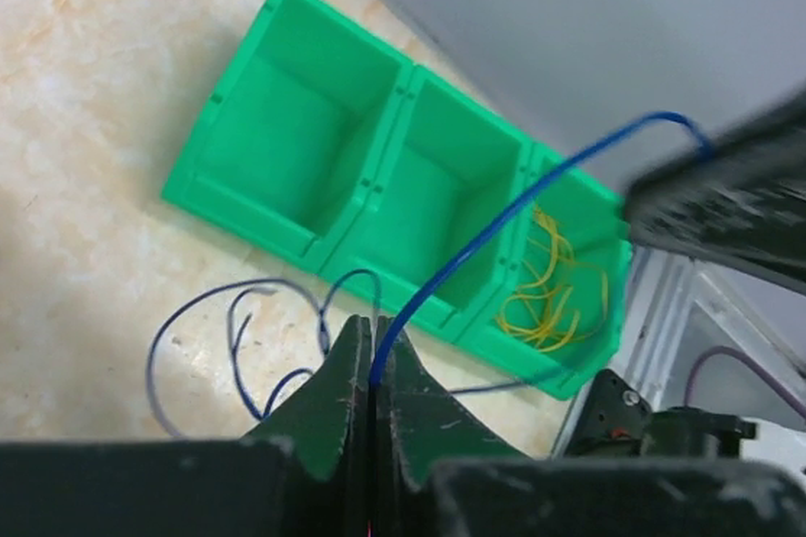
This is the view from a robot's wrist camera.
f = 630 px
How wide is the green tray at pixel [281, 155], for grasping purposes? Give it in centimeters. ~11.9 cm
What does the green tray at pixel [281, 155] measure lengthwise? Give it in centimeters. ~18.1 cm
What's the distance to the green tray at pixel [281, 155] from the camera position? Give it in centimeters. ~50.0 cm
